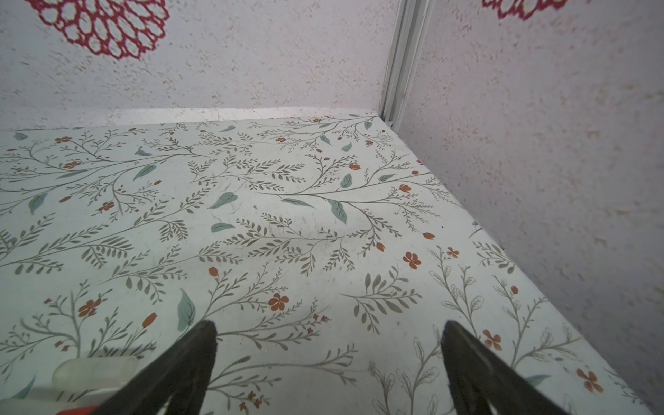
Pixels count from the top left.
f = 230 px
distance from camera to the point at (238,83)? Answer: 0.413 metres
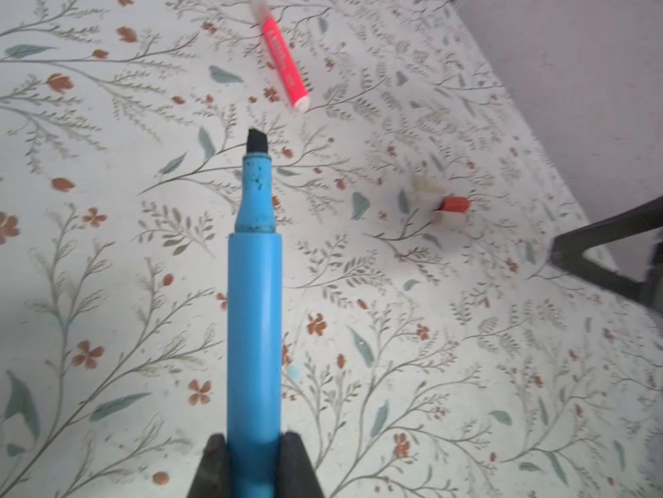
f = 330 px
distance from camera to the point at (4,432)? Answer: 0.117 metres
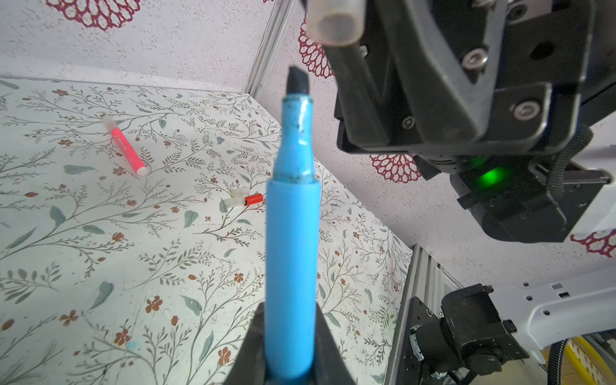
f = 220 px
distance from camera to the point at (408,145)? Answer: 0.098 metres
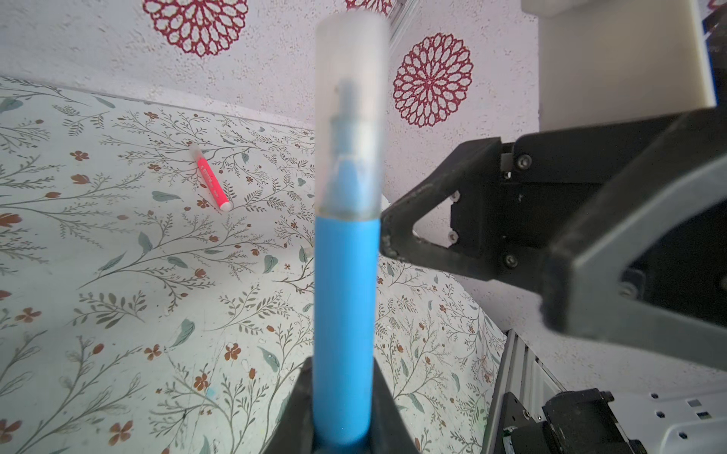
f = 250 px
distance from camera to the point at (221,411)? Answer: 0.230 metres
